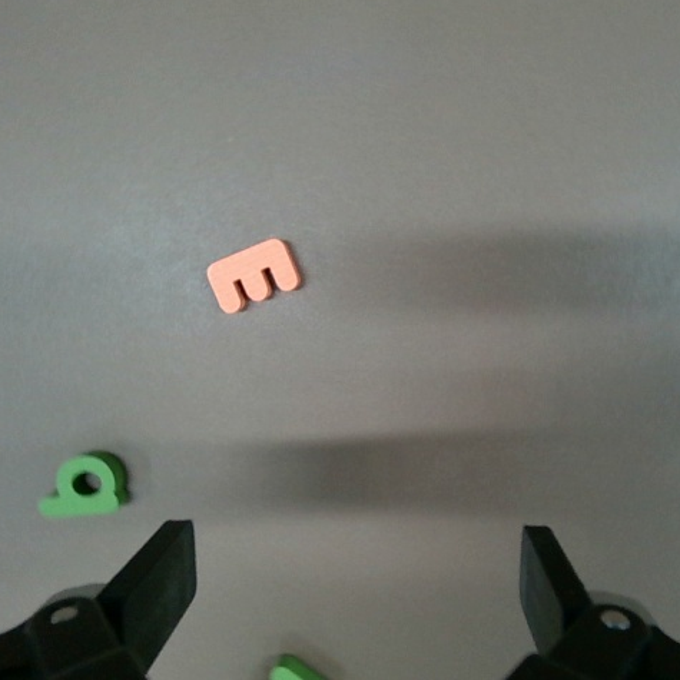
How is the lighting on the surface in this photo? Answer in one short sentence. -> The lighting is soft and rather dim, with darker bands across the grey surface.
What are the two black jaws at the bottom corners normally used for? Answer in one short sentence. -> They are used for gripping and picking up objects.
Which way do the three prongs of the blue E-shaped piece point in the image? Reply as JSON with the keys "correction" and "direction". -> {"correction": "The E-shaped piece is orange-pink, not blue.", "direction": "down"}
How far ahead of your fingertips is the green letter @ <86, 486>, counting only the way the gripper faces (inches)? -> 2.4in
